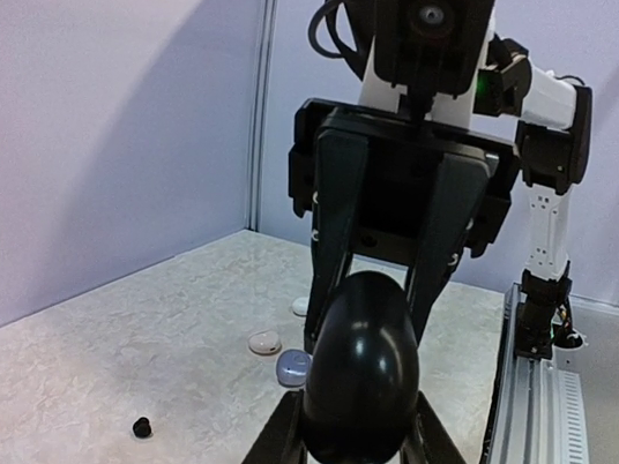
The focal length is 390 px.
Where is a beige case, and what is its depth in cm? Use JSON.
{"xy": [263, 339], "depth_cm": 55.4}
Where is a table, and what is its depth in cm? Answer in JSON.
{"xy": [101, 327], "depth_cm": 52.5}
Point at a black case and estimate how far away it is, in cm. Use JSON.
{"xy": [360, 379], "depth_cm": 7.1}
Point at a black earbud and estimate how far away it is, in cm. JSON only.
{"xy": [141, 428], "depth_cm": 34.8}
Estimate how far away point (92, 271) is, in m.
0.648
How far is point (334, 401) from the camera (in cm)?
7.0
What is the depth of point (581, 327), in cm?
67.6
